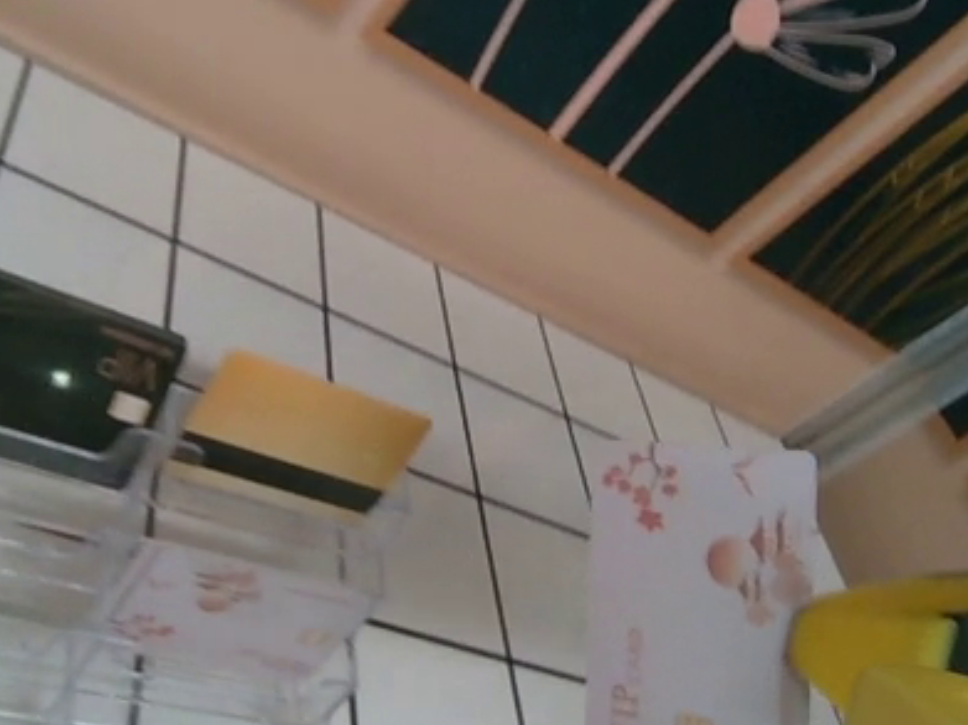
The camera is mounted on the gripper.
Panning which way, right or left, would carry the white card at (701, 612) out of view before it ever reaches the centre?
=> Left
If the white card at (701, 612) were stacked directly on top of the pale card at (211, 602), which way would the white card at (701, 612) have to shift sideways in the image: right or left?
=> Left
Hit the pale card at (211, 602) sideways toward the nearest side edge of the frame. Which way is that, left or right?
=> Left
